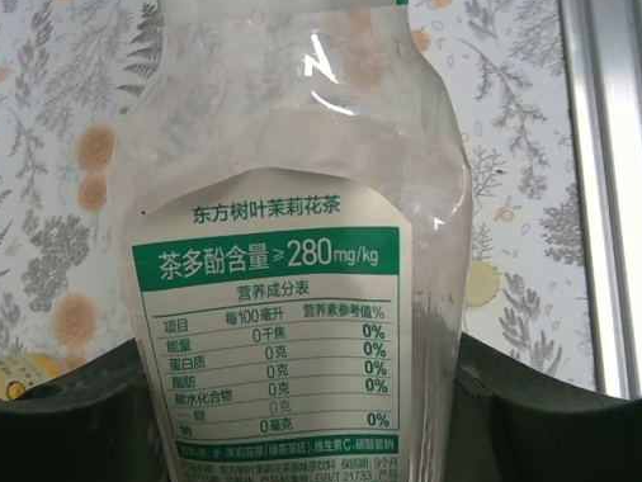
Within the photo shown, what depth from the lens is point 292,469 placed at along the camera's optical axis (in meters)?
0.083

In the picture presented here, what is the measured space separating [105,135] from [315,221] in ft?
1.324

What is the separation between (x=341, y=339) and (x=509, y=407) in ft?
0.082

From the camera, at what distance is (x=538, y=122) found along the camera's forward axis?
1.120 ft

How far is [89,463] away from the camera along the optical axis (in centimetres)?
6.1

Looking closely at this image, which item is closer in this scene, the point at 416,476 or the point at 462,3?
the point at 416,476

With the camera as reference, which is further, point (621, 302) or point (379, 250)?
point (621, 302)

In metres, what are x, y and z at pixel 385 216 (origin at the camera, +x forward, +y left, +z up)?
(0.073, -0.009, 0.004)

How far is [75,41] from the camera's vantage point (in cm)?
44.6

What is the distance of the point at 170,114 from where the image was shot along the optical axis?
7.2cm

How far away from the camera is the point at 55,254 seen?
412 mm

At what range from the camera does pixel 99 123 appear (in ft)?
1.390

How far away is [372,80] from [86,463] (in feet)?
0.208

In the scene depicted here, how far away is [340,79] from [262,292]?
0.108ft

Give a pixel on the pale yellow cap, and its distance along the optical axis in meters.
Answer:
(481, 283), 0.332 meters

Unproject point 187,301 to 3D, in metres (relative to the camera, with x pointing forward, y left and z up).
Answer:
(0.074, 0.020, -0.009)

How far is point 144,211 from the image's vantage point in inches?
2.77

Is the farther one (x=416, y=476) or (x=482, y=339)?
(x=482, y=339)
